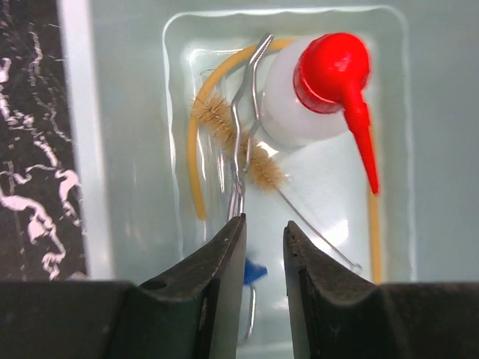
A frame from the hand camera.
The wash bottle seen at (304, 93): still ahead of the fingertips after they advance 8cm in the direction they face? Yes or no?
No
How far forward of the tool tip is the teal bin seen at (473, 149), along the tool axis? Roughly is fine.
Around 5cm
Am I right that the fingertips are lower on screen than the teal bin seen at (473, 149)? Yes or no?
Yes
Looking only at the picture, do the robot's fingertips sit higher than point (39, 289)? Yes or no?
Yes
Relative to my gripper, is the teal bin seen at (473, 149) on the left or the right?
Right
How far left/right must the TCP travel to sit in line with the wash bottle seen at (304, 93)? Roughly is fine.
Right by 2cm
